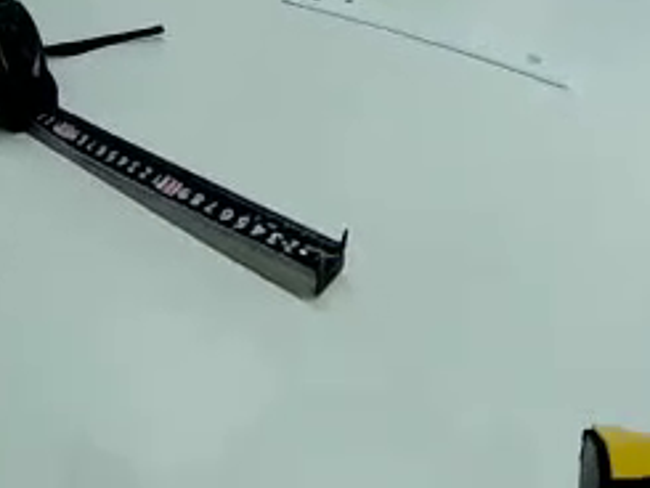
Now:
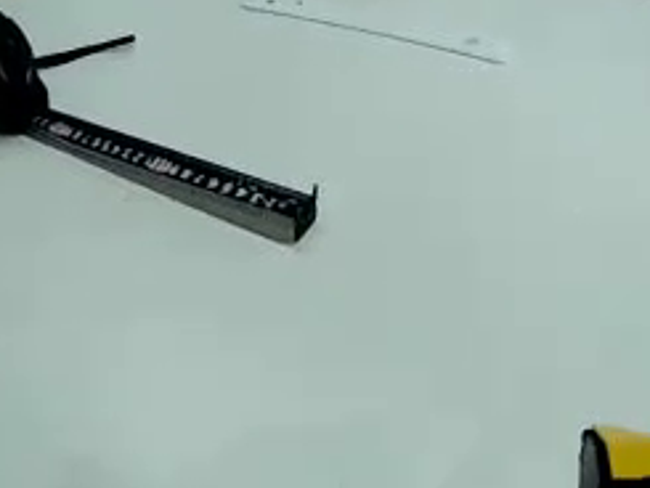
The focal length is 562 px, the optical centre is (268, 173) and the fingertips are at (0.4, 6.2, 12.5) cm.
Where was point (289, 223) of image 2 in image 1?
[310, 271]
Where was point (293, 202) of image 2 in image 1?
[317, 249]
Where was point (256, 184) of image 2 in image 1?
[275, 221]
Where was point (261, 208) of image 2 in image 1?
[279, 251]
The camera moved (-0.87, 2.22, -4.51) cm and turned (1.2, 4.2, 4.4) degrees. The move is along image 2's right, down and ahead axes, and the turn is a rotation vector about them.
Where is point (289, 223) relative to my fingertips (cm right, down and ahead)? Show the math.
Match in image 1: (310, 271)
Lens distortion: small
Without the rotation = (310, 271) rotated by (-1.2, -4.2, -4.4) degrees = (277, 281)
Shift in y = 281 − 223 = 58 px
Pixels from centre = 281 − 173 = 108 px
Depth = (focal length × move down − pixels from centre × move ahead) ÷ shift = (562 × 2.22 − 108 × (-4.51)) ÷ 58 = (1247.64 − (-487.08)) ÷ 58 = 1734.72 ÷ 58 = 29.9 cm
Right of the camera = (x − centre x) × depth ÷ focal length = (289 − 268) × 29.9 ÷ 562 = 1.1 cm
Down from the camera = (y − centre y) × depth ÷ focal length = (223 − 173) × 29.9 ÷ 562 = 2.7 cm
Offset = (right, down, depth) − fingertips = (1.1, 2.7, 29.9) − (0.4, 6.2, 12.5) = (0.7, -3.5, 17.4) cm
Between the fingers? no
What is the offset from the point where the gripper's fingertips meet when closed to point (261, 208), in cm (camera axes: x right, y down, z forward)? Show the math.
Match in image 1: (279, 251)
Lens distortion: small
Without the rotation = (279, 251) rotated by (-1.2, -4.2, -4.4) degrees = (244, 264)
Shift in y = 264 − 208 = 56 px
Pixels from centre = 264 − 173 = 91 px
Depth = (focal length × move down − pixels from centre × move ahead) ÷ shift = (562 × 2.22 − 91 × (-4.51)) ÷ 56 = (1247.64 − (-410.41)) ÷ 56 = 1658.05 ÷ 56 = 29.6 cm
Right of the camera = (x − centre x) × depth ÷ focal length = (261 − 268) × 29.6 ÷ 562 = -0.4 cm
Down from the camera = (y − centre y) × depth ÷ focal length = (208 − 173) × 29.6 ÷ 562 = 1.8 cm
Offset = (right, down, depth) − fingertips = (-0.4, 1.8, 29.6) − (0.4, 6.2, 12.5) = (-0.8, -4.4, 17.1) cm
Between the fingers? no
